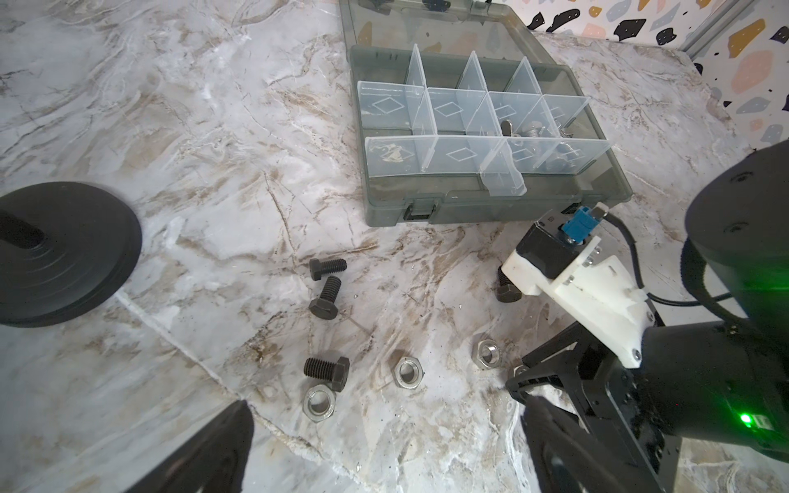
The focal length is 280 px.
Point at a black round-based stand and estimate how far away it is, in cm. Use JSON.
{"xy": [70, 231], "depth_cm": 21.9}
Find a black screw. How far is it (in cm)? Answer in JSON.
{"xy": [321, 305], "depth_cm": 22.7}
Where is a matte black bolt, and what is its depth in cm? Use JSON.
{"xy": [333, 372], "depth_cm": 21.8}
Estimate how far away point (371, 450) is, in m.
0.217
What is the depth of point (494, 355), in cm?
25.6
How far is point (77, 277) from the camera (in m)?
0.210
